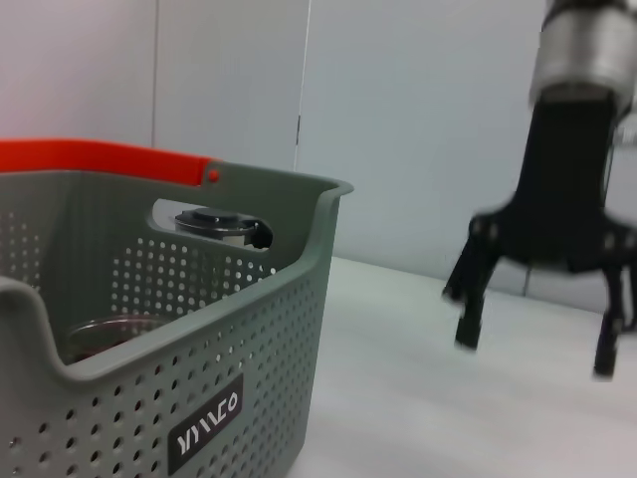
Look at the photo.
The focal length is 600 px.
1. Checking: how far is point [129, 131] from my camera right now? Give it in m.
Approximately 0.602 m.
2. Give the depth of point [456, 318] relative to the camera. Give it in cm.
It's about 74.0 cm away.
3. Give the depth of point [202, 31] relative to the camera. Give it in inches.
About 27.0 in from the camera.
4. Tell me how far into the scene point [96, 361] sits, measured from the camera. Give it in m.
Its depth is about 0.196 m.
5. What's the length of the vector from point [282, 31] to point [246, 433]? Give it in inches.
That's roughly 26.7 in.
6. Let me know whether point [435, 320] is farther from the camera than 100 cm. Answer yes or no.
No
